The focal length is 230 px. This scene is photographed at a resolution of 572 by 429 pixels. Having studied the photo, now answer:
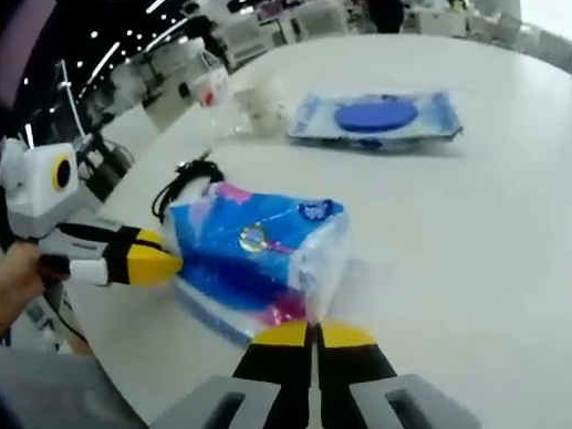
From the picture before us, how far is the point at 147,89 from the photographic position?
418.6 cm

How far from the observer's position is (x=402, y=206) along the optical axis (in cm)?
18.3

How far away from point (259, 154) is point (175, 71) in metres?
5.400

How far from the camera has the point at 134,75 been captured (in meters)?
3.804

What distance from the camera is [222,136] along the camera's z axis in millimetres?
384

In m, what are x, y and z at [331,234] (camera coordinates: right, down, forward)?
(0.027, 0.012, 0.137)

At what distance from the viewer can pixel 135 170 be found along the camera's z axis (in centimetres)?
46.9

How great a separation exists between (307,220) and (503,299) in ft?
0.508

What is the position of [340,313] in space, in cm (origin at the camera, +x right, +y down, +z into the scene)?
(3.6, 6.8, 14.8)

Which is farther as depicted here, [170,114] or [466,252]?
[170,114]

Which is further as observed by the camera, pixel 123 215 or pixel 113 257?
pixel 123 215

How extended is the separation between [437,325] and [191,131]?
21.15 inches

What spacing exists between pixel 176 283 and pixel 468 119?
384 mm

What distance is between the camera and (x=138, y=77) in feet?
12.898

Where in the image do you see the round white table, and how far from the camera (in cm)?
(507, 257), 11.8 cm

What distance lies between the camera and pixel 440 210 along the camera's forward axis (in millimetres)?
166

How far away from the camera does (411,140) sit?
0.214m

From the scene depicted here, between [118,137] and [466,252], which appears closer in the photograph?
[466,252]
